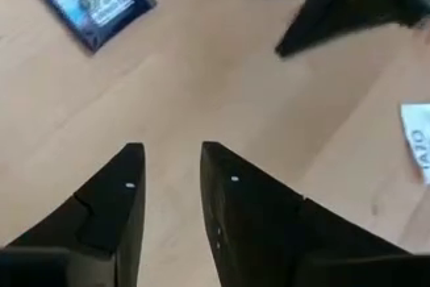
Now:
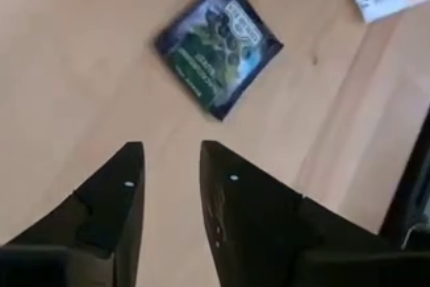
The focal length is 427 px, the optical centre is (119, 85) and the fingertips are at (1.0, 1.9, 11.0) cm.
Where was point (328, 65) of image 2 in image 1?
[387, 217]
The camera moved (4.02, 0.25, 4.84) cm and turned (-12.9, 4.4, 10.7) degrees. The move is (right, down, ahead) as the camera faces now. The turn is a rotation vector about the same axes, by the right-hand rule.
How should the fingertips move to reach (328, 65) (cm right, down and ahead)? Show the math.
Match in image 1: (387, 217)
Lens distortion: small, but the parallax is too slight for a reliable depth
Depth by eye ≈ 30.8 cm
Right of the camera = (x - centre x) · depth / focal length = (328 - 119) · 30.8 / 427 = 15.1 cm
Down from the camera = (y - centre y) · depth / focal length = (65 - 85) · 30.8 / 427 = -1.4 cm
From the fingertips = (right, down, depth) - fingertips = (15.1, -1.4, 30.8) - (1.0, 1.9, 11.0) = (14.1, -3.3, 19.8) cm
Between the fingers? no
